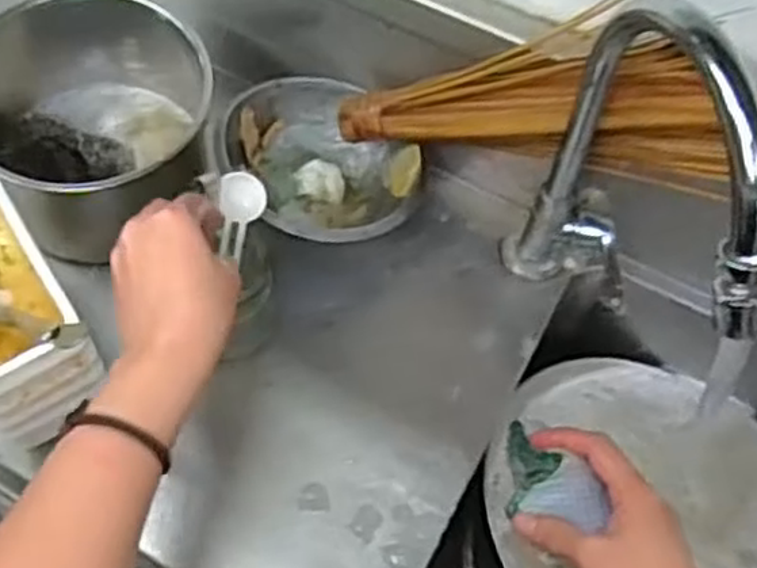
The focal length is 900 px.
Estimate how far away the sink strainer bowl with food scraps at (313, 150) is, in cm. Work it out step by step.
Endpoints: (213, 158), (424, 158)
Actual size: about 15.6 cm
Size in the image = 424 - 213 = 211 px
Depth = focal length * actual size / size in the image = 900 * 15.6 / 211 = 66.5 cm
